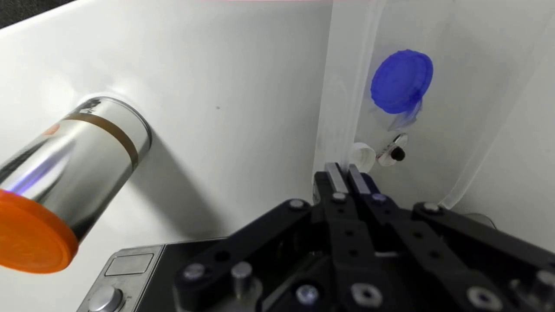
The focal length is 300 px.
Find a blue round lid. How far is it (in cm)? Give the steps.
Pixel: (402, 81)
Endpoints: (378, 67), (424, 94)
Size in the image = √((424 - 378)² + (94 - 67)²) = 53 px
True size ≈ 4.2 cm
Distance = focal length × true size / size in the image = 300 × 4.2 / 53 = 23.8 cm
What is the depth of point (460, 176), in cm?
28.2
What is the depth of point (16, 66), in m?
0.263
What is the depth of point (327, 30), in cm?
22.0
